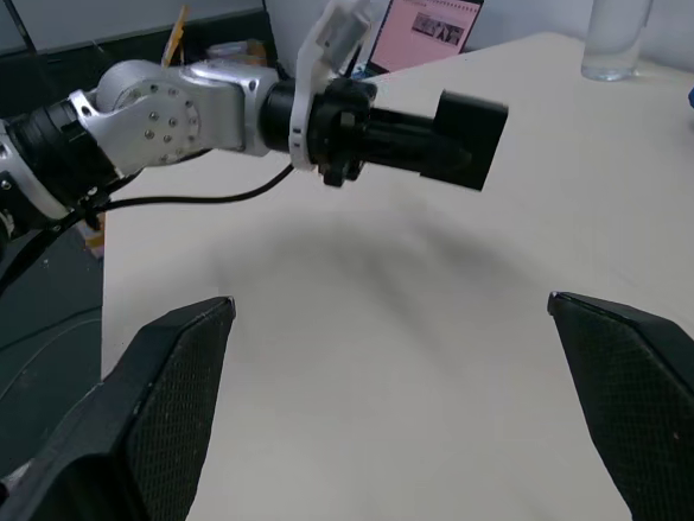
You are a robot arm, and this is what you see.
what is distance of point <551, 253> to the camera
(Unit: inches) 14.1 inches.
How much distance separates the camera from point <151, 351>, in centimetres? 7.1 centimetres.
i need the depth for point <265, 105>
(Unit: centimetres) 30.1 centimetres.
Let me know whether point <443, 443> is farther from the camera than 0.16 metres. Yes.
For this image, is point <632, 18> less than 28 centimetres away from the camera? No.
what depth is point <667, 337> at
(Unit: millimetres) 72 millimetres.
